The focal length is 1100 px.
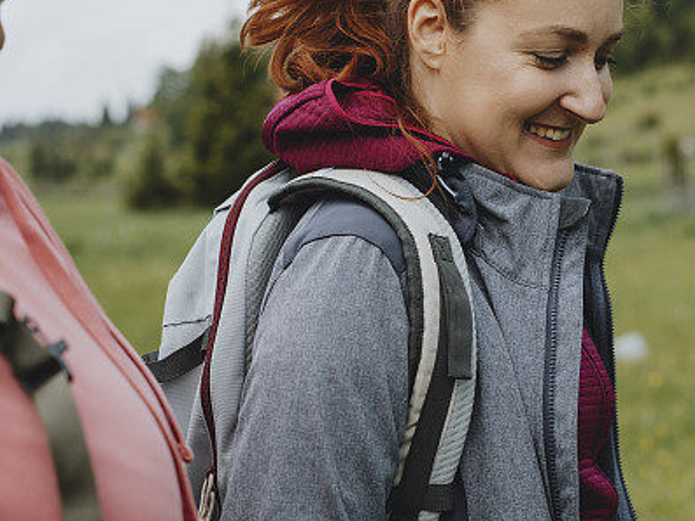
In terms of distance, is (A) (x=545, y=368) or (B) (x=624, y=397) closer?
(A) (x=545, y=368)

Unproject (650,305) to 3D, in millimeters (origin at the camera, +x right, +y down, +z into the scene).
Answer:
(3179, 468, 11350)

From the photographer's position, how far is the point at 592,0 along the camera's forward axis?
1929 mm

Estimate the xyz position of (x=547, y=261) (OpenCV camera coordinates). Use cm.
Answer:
(35, 0, 188)

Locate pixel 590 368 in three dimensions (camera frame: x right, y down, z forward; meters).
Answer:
(0.43, 0.19, 1.90)

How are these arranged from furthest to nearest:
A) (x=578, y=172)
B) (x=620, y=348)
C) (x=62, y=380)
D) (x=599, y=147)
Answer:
(x=599, y=147) → (x=620, y=348) → (x=578, y=172) → (x=62, y=380)

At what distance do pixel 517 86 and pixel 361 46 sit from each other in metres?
0.35

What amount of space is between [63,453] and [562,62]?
1244 mm

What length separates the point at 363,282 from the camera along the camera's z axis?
164cm

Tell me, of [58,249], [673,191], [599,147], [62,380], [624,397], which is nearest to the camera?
[62,380]

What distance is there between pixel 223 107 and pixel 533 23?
32.7 meters

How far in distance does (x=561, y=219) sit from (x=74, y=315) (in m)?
0.96

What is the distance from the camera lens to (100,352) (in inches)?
48.6

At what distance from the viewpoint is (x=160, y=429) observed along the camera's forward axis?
126cm

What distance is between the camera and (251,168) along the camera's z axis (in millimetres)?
33177

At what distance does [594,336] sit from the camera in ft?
6.59

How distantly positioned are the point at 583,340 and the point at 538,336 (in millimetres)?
177

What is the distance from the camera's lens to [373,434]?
1602 millimetres

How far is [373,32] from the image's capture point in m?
2.13

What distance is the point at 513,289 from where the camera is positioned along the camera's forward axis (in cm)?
184

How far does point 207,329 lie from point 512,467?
633mm

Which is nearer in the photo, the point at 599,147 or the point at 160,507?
the point at 160,507

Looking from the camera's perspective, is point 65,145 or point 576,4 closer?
point 576,4
